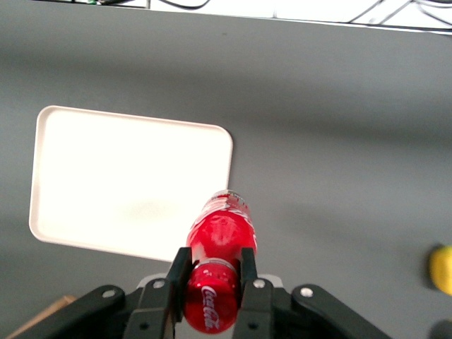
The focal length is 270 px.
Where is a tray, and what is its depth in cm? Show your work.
Position in the image: (85, 140)
Edges: (120, 253), (137, 116)
Size in the image = sqrt((137 - 120)**2 + (253 - 116)**2) = 138 px
Actual size ~ 26.9 cm
Distance = focal length * actual size / size in the image = 270 * 26.9 / 138 = 52.6 cm
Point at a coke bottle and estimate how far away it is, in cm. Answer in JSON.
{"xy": [219, 244], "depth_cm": 15.0}
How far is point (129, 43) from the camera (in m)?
0.512
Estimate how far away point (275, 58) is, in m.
0.501
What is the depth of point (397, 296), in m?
0.510
